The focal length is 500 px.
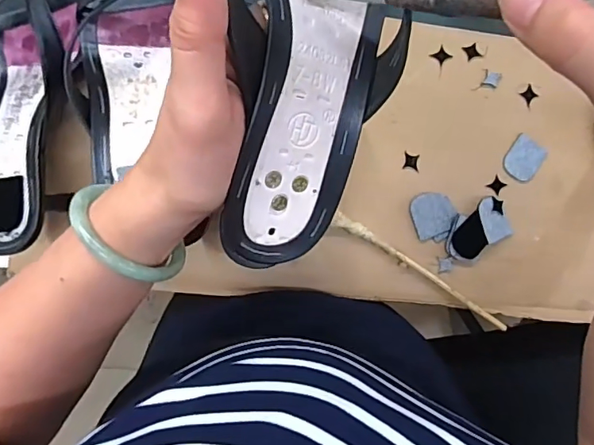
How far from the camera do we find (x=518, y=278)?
17.27 inches

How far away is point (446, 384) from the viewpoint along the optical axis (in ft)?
1.48

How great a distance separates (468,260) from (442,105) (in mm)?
139

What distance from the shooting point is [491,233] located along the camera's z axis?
16.46 inches

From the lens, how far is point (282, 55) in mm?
219

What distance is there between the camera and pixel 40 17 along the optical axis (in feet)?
1.20

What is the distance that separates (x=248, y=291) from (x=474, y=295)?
202 millimetres

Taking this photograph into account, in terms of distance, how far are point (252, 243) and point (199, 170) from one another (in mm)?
53

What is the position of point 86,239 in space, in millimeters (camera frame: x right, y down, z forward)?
(-93, 7, 244)

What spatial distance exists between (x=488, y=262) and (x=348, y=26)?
0.28 metres

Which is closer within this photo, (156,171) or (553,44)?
(553,44)

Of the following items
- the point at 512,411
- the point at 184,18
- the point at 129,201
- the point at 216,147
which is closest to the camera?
the point at 184,18

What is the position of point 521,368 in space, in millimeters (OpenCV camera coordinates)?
(267, 174, 571)

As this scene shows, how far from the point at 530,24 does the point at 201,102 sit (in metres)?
0.12

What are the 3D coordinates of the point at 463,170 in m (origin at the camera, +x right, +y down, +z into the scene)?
(0.149, -0.047, 0.432)

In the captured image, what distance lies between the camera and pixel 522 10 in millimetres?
149

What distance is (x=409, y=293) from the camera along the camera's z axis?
43.6 cm

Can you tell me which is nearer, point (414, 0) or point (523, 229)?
point (414, 0)

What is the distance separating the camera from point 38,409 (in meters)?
0.29

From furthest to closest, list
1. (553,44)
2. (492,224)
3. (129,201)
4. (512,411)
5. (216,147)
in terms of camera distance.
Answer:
1. (512,411)
2. (492,224)
3. (129,201)
4. (216,147)
5. (553,44)

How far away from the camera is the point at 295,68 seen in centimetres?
22.4

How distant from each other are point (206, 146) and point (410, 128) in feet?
0.89

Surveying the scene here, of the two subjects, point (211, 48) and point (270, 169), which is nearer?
point (211, 48)
